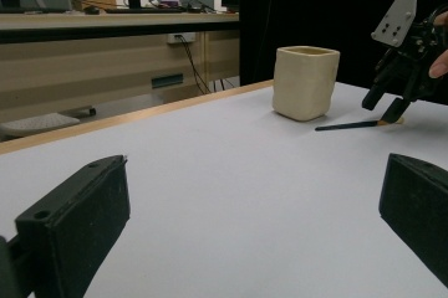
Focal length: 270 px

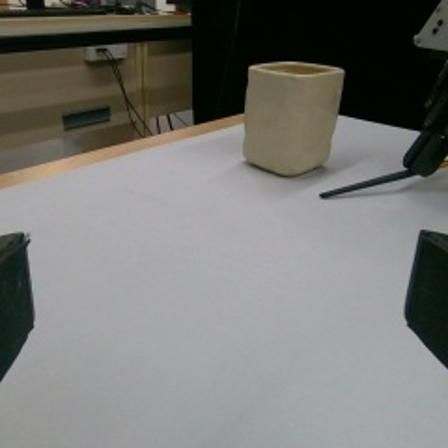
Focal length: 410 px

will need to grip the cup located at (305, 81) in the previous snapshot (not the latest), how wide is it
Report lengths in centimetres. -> 9.9
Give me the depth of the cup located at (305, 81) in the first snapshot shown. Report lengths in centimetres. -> 40.9
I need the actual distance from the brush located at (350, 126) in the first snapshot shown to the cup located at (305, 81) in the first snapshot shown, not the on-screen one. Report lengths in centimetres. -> 10.4
